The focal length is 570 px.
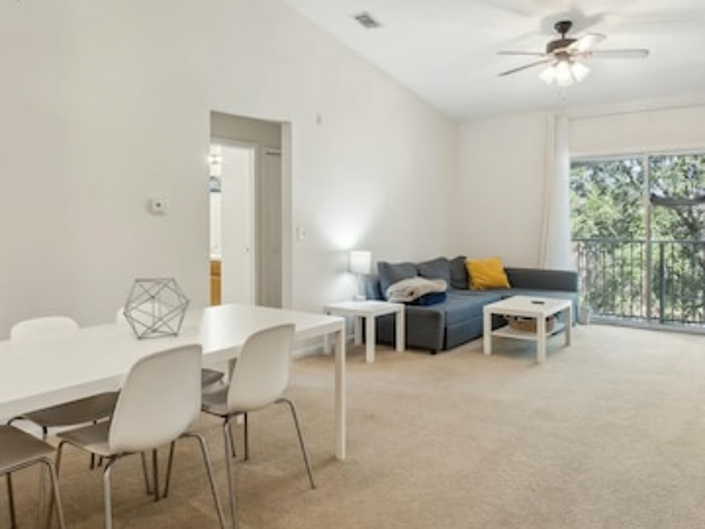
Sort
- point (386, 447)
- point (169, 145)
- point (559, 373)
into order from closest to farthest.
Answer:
point (386, 447)
point (169, 145)
point (559, 373)

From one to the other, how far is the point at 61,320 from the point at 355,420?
1.85 meters

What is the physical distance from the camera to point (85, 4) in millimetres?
3502

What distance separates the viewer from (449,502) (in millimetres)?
2661

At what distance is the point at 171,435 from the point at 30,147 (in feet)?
7.08

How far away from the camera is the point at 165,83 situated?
159 inches

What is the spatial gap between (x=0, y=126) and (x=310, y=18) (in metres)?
3.02

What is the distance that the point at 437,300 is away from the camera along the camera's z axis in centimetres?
586

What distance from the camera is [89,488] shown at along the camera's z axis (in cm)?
281

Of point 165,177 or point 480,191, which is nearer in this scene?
point 165,177

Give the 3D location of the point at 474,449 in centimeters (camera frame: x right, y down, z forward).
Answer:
(68, 102, 327)

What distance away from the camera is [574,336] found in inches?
250

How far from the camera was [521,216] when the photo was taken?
24.8 ft

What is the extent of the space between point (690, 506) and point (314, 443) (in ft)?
6.07

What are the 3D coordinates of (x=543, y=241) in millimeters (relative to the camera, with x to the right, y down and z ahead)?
(2431, -307, 7282)

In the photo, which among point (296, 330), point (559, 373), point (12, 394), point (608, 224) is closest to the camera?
point (12, 394)

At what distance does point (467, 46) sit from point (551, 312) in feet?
8.71

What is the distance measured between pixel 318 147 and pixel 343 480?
11.2 ft

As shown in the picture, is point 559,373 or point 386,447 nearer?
point 386,447

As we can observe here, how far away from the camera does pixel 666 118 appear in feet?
21.4

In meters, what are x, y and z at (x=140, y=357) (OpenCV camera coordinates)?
(-0.79, 0.34, 2.14)

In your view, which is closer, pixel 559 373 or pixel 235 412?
pixel 235 412

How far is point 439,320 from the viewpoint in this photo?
5.47 meters
